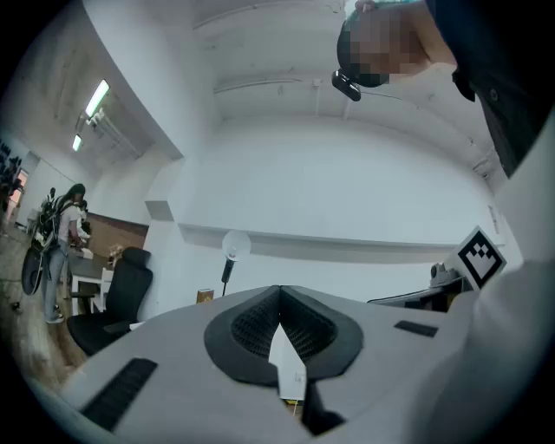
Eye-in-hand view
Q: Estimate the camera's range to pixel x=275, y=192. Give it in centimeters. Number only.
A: 103.5
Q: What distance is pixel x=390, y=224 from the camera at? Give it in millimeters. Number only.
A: 849
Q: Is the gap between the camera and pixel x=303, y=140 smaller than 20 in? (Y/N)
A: N.
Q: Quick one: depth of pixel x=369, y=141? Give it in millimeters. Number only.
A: 1181
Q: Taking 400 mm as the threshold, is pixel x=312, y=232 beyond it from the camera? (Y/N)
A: Y.
